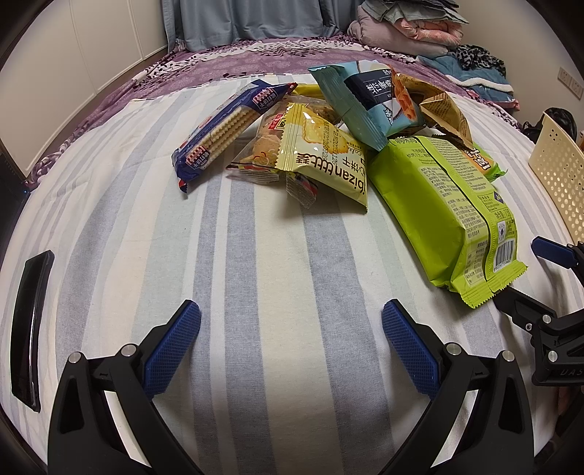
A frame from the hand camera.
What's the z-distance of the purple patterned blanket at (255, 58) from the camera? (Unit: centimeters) 65.7 centimeters
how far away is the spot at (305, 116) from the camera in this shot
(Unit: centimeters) 12.8 centimeters
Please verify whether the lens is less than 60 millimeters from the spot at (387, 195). no
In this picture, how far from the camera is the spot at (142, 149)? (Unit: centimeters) 21.2 centimeters
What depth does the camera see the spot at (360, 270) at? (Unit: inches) 4.9 inches
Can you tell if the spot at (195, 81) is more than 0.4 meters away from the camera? yes
